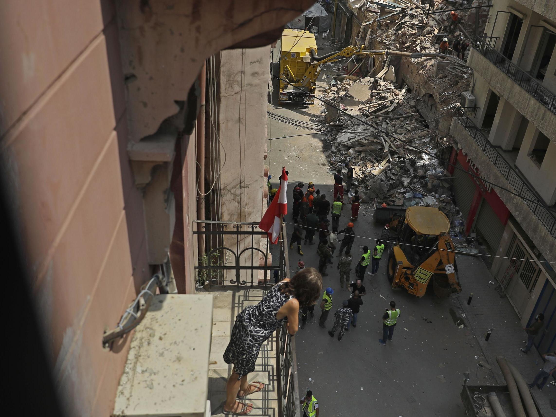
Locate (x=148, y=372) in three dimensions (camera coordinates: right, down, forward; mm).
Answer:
(-798, 1007, 2949)

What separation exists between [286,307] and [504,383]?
29.3ft

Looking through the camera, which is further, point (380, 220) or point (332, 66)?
point (332, 66)

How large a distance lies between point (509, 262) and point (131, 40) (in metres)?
13.7

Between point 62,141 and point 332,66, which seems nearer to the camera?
point 62,141

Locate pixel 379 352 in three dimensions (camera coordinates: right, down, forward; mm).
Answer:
(2491, 3516, 11711)

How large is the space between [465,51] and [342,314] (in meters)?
17.4

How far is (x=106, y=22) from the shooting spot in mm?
2439

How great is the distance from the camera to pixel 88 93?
213cm

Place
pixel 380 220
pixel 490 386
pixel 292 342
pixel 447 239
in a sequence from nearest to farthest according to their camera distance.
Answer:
pixel 292 342, pixel 490 386, pixel 447 239, pixel 380 220

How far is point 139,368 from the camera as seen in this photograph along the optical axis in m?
2.97

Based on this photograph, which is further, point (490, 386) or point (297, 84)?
point (297, 84)

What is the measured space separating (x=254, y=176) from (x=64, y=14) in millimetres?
7983

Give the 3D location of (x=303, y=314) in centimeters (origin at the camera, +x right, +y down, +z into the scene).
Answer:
(66, 271, 1227)

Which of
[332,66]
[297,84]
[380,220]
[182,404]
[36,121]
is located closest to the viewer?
[36,121]

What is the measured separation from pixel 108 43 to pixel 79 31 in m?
0.45

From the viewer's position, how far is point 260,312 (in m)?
4.52

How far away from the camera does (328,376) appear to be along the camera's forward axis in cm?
1091

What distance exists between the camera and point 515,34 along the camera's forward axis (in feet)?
50.7

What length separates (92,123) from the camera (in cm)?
221

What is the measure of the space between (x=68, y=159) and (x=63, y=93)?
0.25m

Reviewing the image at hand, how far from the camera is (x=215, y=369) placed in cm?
575

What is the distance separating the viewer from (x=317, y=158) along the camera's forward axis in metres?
21.5
